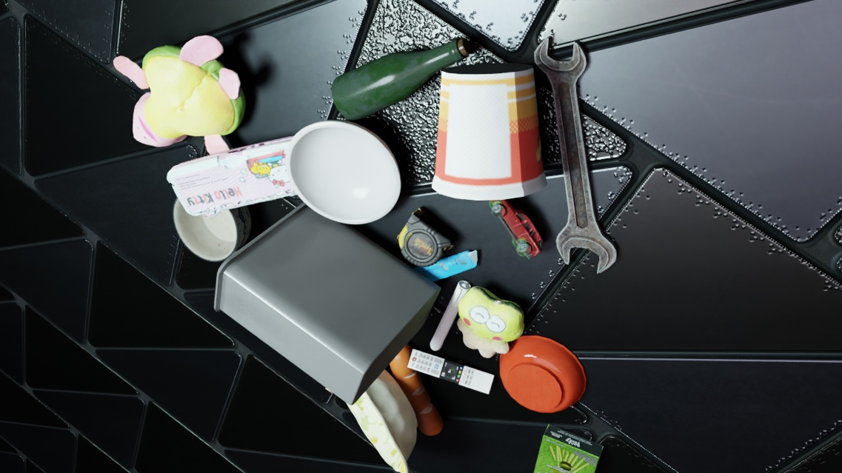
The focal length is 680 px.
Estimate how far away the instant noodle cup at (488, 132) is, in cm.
71.8
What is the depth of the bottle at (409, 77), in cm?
76.3
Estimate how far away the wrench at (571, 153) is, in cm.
74.7
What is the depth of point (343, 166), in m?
0.84
